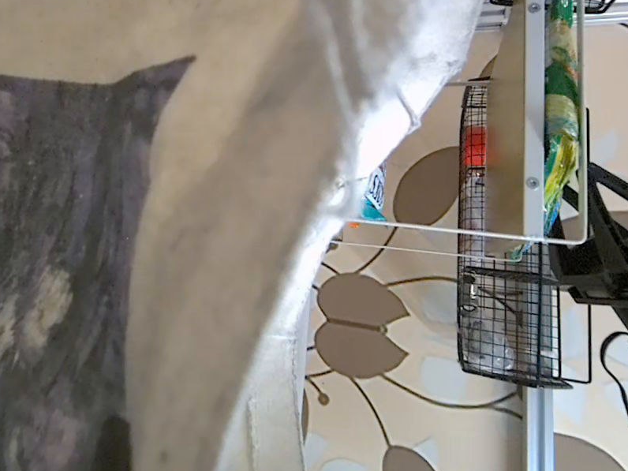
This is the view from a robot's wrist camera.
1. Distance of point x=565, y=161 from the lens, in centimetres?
Approximately 45.7 centimetres.
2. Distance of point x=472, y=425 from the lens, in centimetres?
Approximately 90.9 centimetres.
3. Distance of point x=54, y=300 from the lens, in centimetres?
Approximately 11.4 centimetres.
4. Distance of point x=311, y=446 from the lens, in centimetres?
Approximately 94.5 centimetres.
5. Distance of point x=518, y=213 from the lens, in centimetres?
Approximately 47.8 centimetres.
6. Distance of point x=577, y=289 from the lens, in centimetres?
Approximately 59.2 centimetres.
